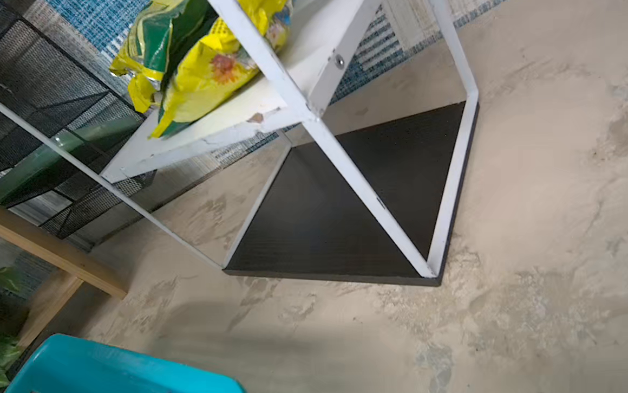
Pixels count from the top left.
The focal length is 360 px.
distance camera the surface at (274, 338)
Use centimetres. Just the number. 35.7
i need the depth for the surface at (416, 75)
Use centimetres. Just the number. 50.4
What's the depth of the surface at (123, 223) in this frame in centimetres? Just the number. 87.1
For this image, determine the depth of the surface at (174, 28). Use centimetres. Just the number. 24.7
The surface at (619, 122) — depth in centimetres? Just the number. 26.1
